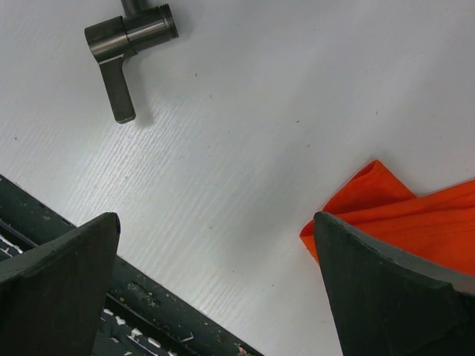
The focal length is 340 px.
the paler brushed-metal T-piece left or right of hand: left
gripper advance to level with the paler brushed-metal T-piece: 6.0 inches
